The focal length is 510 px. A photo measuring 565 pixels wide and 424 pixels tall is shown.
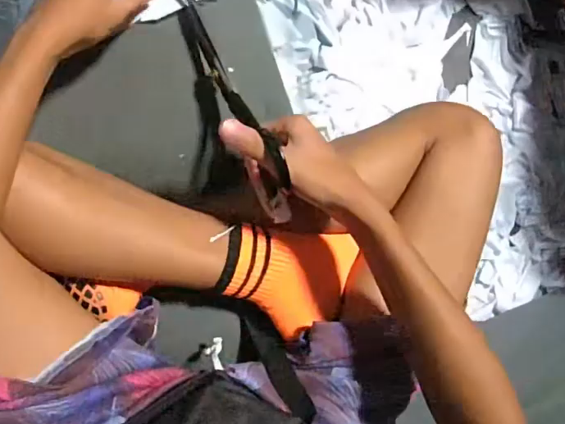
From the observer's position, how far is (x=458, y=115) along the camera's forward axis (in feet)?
1.65

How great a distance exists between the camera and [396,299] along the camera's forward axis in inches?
15.80

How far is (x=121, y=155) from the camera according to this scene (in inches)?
18.12

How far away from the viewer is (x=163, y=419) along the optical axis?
0.38 meters

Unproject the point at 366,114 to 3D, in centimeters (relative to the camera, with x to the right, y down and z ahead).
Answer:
(15.0, -16.7, 86.1)

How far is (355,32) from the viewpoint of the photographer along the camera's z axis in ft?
2.88

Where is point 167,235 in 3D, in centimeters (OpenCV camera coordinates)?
(-9.5, 2.0, 41.0)

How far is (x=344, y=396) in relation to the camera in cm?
44.3

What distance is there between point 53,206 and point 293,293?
0.743 feet

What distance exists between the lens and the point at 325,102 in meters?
0.84

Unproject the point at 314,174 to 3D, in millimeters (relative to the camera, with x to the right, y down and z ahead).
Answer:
(25, -28, 387)

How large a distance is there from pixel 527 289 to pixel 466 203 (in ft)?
2.07

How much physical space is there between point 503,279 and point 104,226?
2.860 ft

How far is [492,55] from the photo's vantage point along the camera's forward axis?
0.99 metres

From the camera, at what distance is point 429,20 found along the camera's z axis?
946mm

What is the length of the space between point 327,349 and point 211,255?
13.6cm
